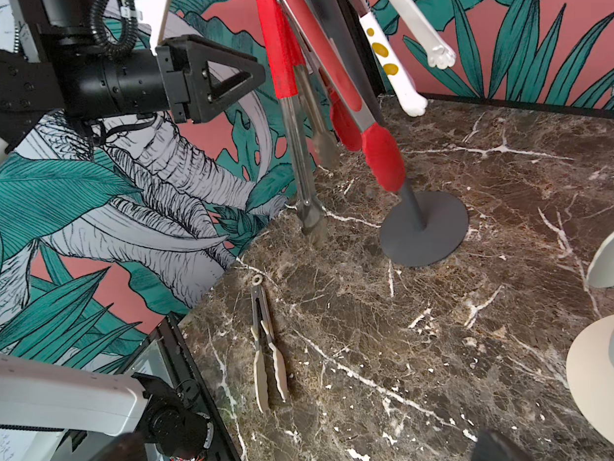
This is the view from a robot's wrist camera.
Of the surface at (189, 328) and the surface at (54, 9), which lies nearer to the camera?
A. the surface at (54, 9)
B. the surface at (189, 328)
A. the surface at (54, 9)
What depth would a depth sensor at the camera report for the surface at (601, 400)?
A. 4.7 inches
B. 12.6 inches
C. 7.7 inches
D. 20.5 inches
B. 12.6 inches
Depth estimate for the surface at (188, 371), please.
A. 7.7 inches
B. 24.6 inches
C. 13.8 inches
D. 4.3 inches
B. 24.6 inches
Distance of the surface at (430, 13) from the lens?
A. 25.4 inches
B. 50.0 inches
A. 25.4 inches
